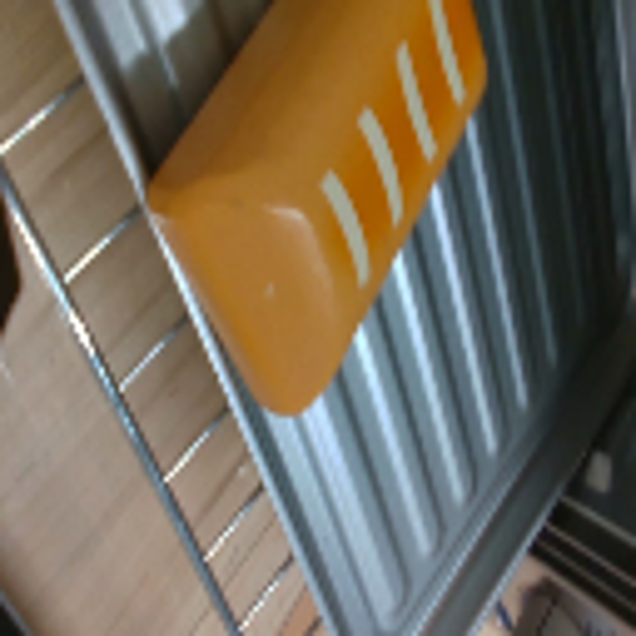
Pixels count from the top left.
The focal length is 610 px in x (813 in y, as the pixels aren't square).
depth from camera for the spot near (310, 186)
Answer in a sentence.
=> The spot near (310, 186) sits 12.7 cm from the camera.
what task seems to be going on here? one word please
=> baking
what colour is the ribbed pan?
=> the ribbed pan is grey.
How far away does the surface at (544, 568) sit from the point where this was shot? Answer in a sentence.
=> The range from the camera to the surface at (544, 568) is 25.9 cm.
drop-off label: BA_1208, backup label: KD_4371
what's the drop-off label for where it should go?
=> it's BA_1208
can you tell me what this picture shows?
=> an orange loaf-shaped object with pale stripes sits on a ribbed metal pan, with a wire rack and a wood-look surface beside it.
